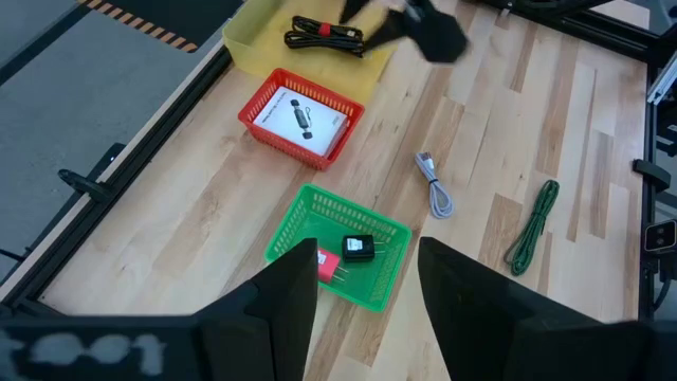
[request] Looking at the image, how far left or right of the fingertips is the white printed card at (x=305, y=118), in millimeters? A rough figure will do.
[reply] left by 65 millimetres
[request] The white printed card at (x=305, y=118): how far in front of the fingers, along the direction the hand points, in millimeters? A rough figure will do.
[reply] 423 millimetres
